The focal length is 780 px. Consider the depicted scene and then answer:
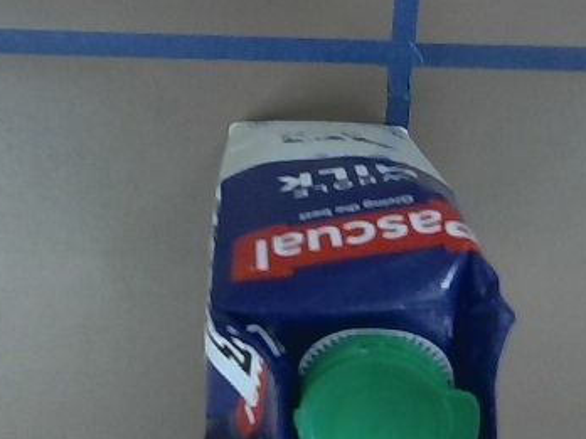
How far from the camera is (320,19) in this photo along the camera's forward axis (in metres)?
0.316

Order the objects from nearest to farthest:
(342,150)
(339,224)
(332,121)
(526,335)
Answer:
(339,224) → (342,150) → (332,121) → (526,335)

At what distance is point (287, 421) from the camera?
15.7cm

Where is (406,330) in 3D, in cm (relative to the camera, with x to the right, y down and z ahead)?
(2.3, 2.2, 15.9)

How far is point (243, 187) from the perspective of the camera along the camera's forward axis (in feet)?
0.694

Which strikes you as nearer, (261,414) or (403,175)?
(261,414)

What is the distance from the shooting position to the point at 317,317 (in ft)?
0.518

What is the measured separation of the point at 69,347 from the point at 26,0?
154 millimetres

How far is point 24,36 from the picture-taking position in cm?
31.7

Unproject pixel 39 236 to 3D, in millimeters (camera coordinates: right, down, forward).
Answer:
(-111, 7, 342)

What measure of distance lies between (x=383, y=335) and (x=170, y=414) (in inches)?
9.21

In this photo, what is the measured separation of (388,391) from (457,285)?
28 millimetres

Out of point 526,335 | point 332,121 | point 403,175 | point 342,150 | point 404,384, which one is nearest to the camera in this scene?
point 404,384

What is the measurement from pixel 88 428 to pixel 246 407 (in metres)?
0.212

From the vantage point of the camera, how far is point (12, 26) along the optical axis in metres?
0.316

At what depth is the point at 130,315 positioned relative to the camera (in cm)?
35.3

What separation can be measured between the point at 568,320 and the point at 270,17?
0.188 meters

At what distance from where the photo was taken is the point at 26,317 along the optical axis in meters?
0.352

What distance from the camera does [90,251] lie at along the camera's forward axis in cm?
34.4

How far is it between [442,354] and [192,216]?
0.196 metres

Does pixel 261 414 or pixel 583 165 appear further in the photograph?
pixel 583 165

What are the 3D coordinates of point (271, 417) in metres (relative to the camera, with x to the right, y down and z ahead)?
(-0.004, 0.041, 0.160)

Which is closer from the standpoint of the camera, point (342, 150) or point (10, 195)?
point (342, 150)
